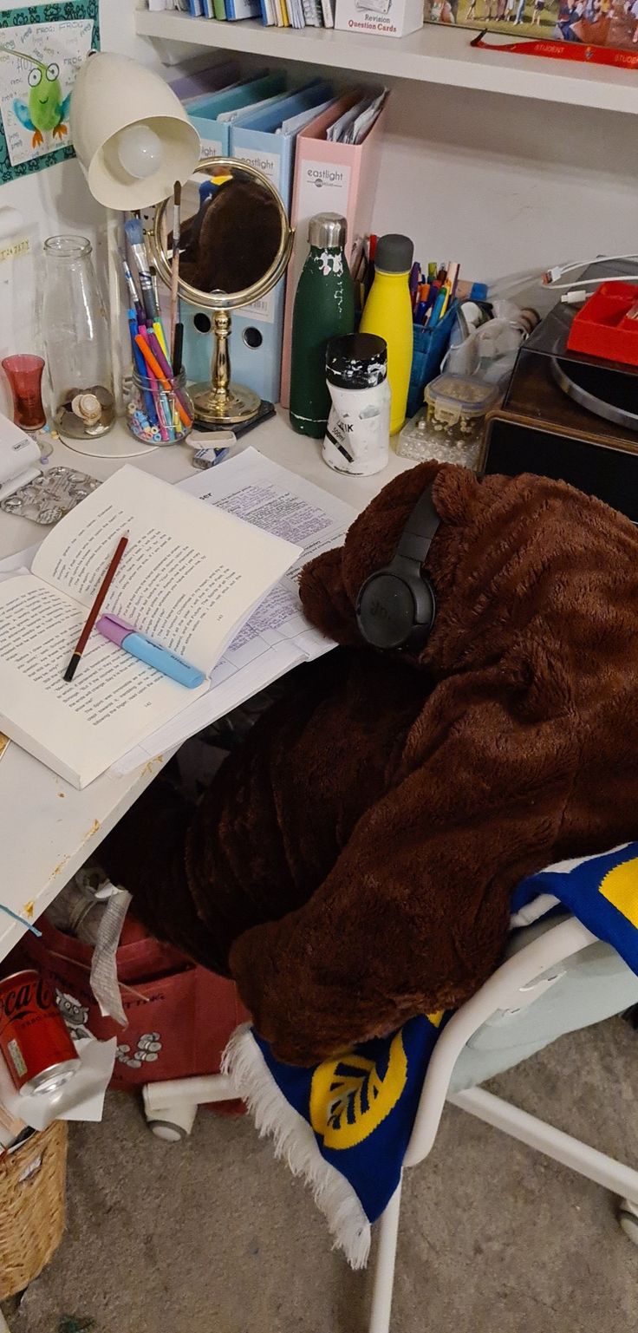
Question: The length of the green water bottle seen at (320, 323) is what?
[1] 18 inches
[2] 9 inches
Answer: [2]

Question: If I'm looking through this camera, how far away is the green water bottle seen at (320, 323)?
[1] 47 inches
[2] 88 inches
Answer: [1]

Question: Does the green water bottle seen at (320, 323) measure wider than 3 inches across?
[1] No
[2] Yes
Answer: [1]

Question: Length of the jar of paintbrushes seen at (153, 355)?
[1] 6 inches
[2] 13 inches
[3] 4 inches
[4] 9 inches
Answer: [4]

